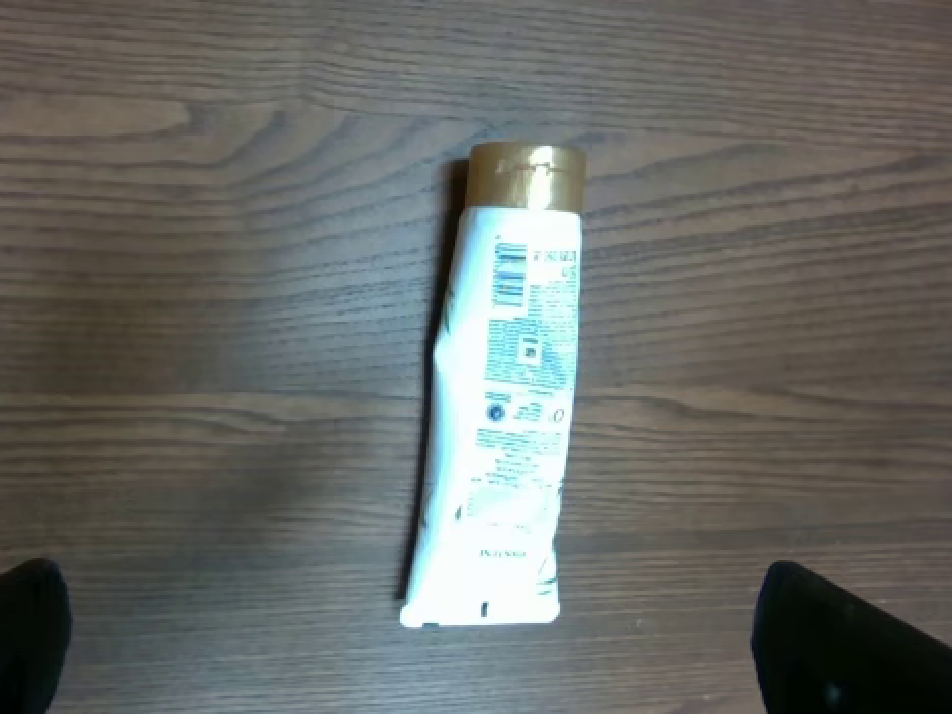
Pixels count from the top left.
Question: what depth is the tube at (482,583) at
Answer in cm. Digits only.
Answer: 28.7

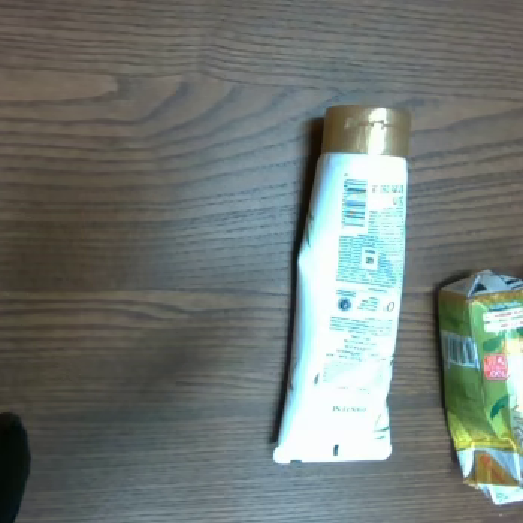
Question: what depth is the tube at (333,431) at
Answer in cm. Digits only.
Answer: 28.6

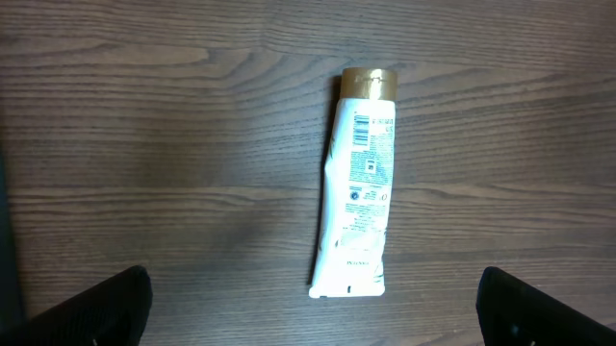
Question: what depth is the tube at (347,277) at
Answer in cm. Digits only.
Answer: 28.6

